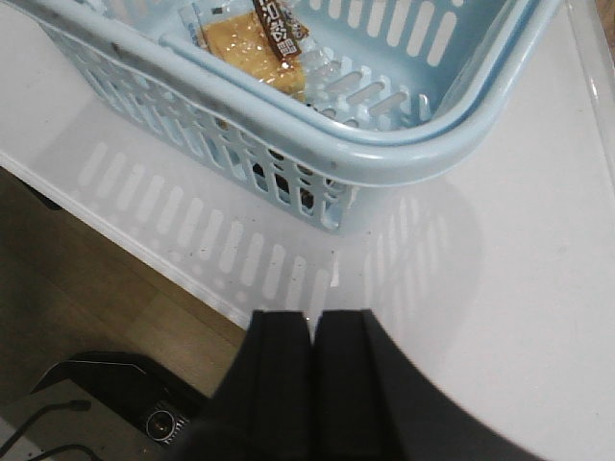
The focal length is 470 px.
Need depth of the point at [20, 79] from the camera. -> 41.9 centimeters
Say which is nearer to the lens: the point at [37, 360] or the point at [357, 374]. -> The point at [357, 374]
How far do you reckon the point at [357, 374] is from the point at [143, 365]? -> 113.4 centimeters
what is distance of the point at [487, 410] to the camera -> 33.0 centimeters
How far from the camera would you say the point at [109, 319] is? -> 115.1 centimeters
If I drew a straight line from the point at [37, 360] to the point at [20, 79], how long would it be? -> 90.8 centimeters
